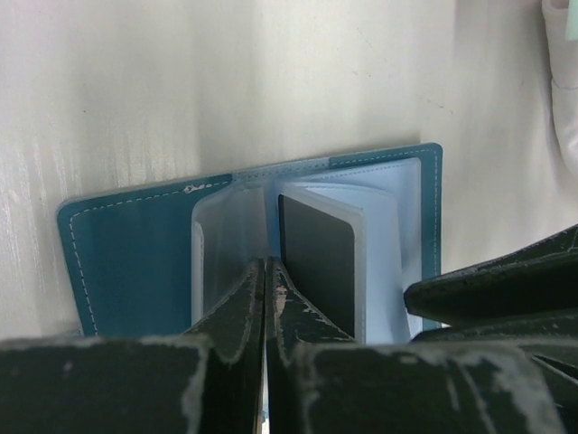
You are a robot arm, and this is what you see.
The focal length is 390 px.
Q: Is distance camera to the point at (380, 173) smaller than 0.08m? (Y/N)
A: N.
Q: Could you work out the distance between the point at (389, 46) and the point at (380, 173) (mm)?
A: Approximately 58mm.
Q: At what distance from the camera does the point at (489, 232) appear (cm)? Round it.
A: Approximately 24cm.
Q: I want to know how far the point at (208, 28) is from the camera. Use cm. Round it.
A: Approximately 13cm.
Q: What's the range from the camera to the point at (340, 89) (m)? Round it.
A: Approximately 0.16m.
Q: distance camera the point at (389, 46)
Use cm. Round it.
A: Approximately 18cm.
